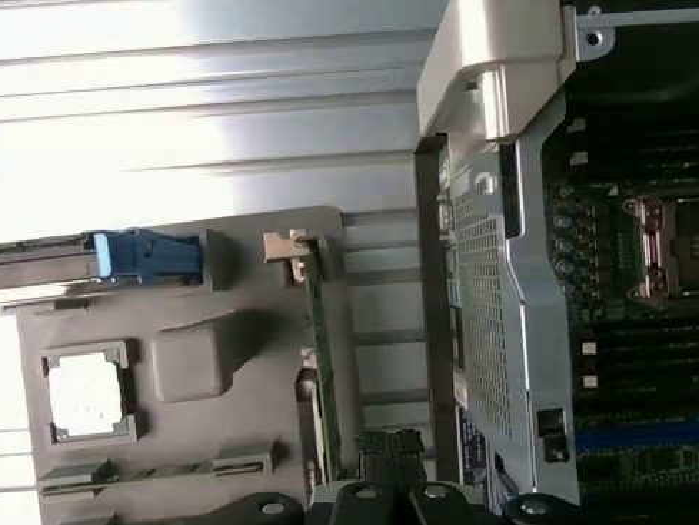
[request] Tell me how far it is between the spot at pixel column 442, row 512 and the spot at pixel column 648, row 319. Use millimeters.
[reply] Around 306 millimeters, point to point.
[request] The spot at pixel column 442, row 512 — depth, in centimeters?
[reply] About 9.9 centimeters.
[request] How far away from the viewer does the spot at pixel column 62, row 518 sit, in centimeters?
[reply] Roughly 36.4 centimeters.
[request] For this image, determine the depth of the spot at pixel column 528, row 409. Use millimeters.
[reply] I'd estimate 203 millimeters.
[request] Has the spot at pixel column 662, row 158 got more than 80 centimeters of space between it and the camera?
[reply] no
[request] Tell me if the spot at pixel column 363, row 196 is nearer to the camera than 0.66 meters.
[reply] yes
